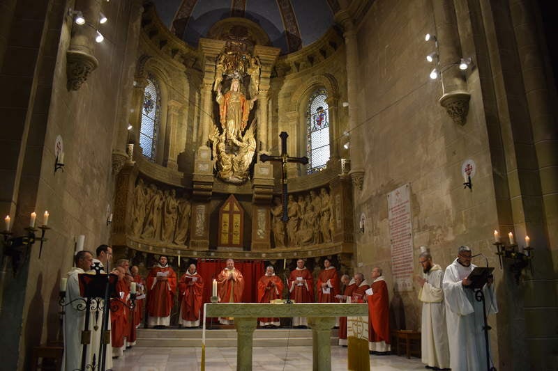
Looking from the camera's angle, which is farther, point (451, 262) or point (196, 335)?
point (196, 335)

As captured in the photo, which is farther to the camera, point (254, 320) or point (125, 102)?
point (125, 102)

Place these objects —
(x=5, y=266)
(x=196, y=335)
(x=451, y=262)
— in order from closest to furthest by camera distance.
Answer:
1. (x=5, y=266)
2. (x=451, y=262)
3. (x=196, y=335)

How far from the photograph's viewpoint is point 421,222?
400 inches

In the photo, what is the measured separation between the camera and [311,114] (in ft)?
57.6

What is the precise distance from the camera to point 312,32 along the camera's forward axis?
17.8 m

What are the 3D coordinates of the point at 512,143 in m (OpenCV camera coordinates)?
(4.01, -0.72, 7.74)

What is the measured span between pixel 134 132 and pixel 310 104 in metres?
6.87

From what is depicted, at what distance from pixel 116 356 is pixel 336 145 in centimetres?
957

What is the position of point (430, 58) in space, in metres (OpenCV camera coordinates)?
(3.19, -2.67, 9.47)

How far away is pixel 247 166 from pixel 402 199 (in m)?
7.05

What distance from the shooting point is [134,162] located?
12.7 meters

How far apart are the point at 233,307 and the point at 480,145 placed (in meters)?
5.27

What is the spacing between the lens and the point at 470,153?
8430 mm

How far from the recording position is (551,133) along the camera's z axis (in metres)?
7.70

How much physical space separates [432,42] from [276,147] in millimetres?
8115

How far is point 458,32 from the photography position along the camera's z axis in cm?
903

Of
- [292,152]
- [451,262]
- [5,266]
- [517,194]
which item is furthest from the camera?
[292,152]

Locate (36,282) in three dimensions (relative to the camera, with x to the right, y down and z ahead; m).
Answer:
(-3.37, 1.36, 6.25)

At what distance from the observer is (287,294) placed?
1527 cm

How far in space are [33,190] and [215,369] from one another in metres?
4.11

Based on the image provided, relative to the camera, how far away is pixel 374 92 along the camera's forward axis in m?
13.3

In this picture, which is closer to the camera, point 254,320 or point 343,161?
point 254,320
